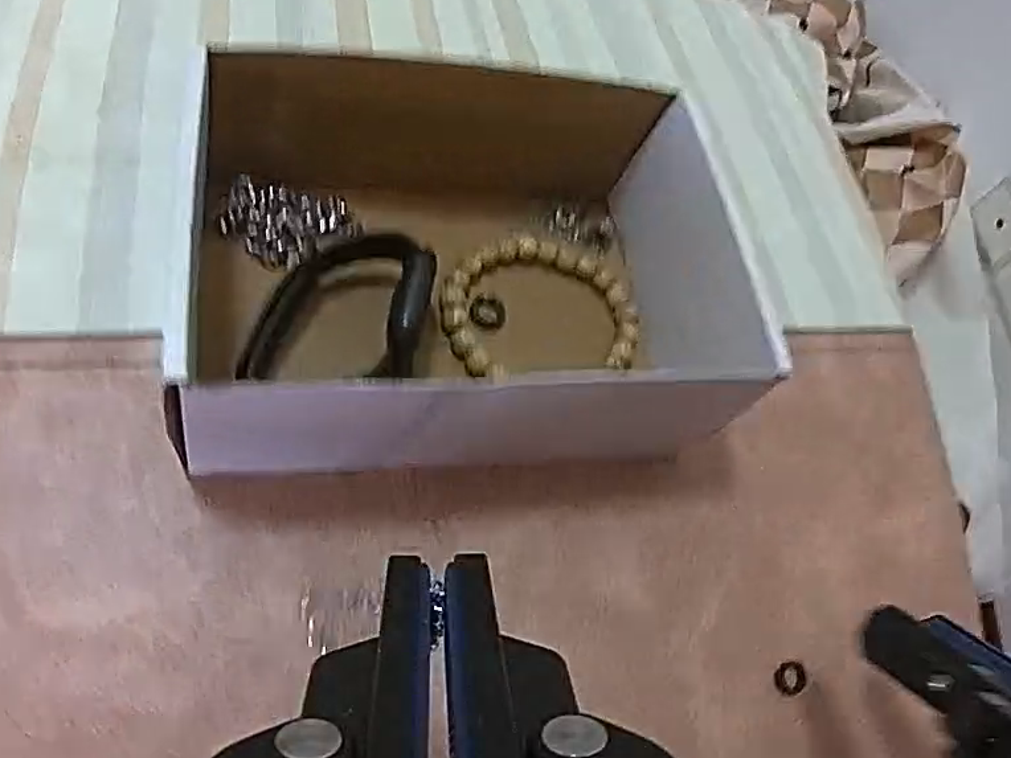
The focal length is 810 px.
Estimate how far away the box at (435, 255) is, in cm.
28.3
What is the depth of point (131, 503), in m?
0.24
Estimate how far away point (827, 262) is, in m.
0.37
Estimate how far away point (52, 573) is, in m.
0.23
